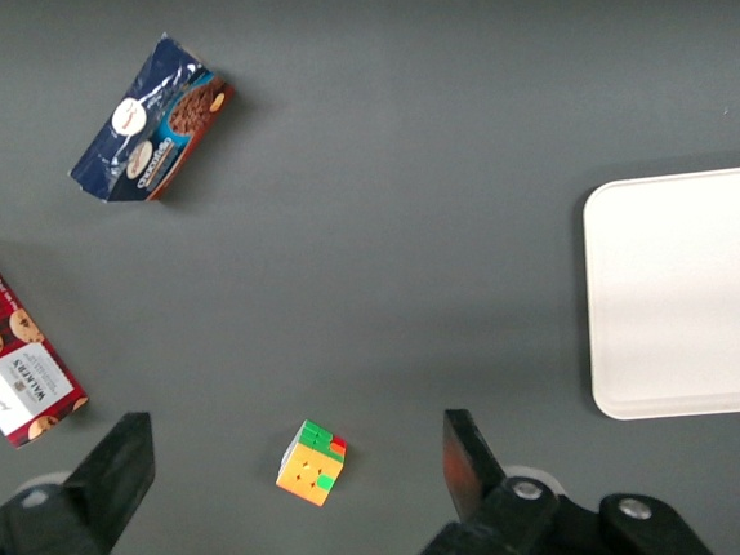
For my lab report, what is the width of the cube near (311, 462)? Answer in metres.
0.061

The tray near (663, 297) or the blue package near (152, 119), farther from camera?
tray

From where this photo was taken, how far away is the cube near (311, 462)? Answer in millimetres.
520

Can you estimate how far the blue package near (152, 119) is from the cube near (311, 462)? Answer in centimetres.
37.2

